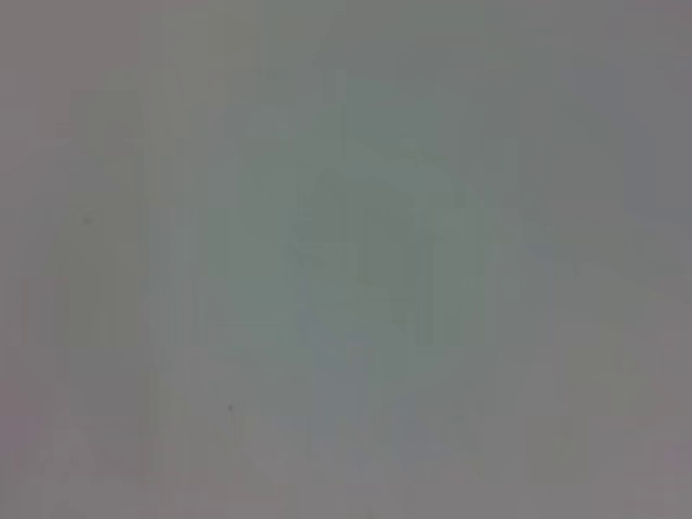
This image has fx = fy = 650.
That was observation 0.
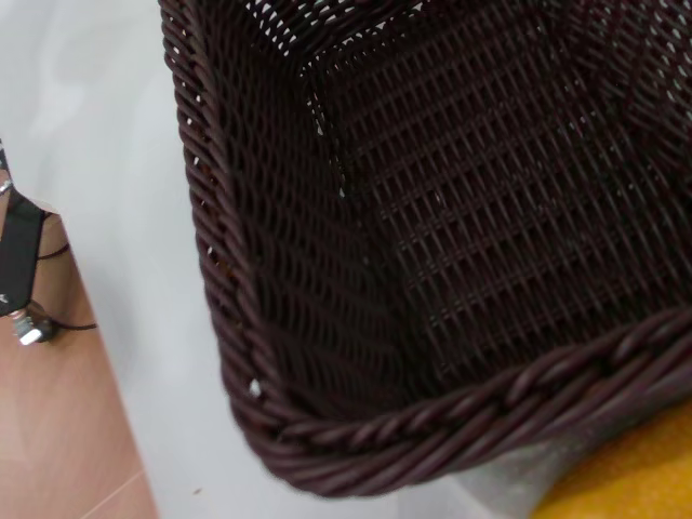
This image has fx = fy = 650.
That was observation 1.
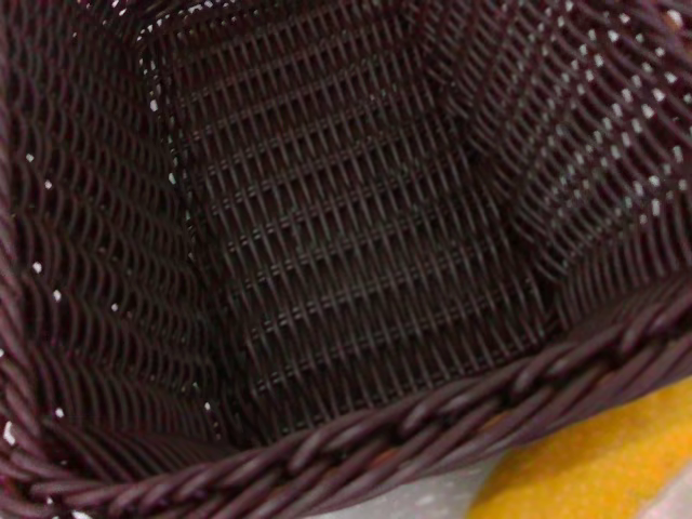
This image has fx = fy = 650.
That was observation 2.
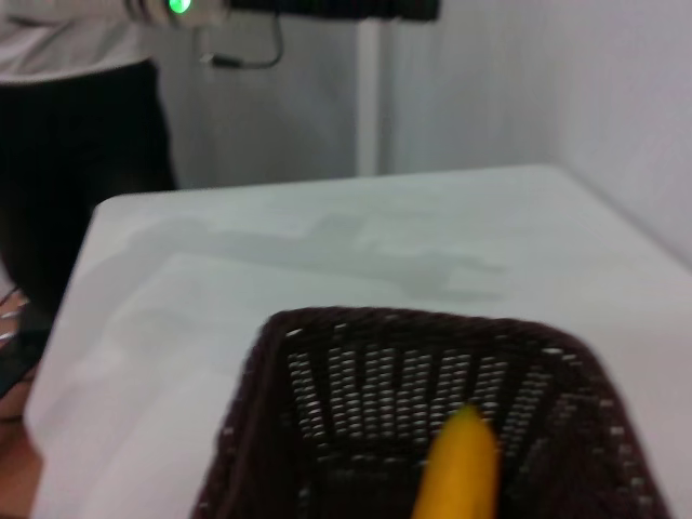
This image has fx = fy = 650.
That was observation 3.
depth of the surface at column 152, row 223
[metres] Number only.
0.774

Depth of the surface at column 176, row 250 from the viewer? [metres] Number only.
0.720

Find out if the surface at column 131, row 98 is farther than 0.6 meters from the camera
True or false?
True

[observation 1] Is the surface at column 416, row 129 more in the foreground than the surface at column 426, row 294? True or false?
False

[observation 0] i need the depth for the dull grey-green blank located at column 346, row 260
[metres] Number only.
0.416

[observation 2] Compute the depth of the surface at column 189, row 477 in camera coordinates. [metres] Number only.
0.136

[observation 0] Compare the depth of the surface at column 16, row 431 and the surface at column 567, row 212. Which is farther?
surface at column 16, row 431

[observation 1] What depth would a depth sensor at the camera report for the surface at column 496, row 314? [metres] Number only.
0.293

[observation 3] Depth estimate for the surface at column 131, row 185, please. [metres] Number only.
1.159

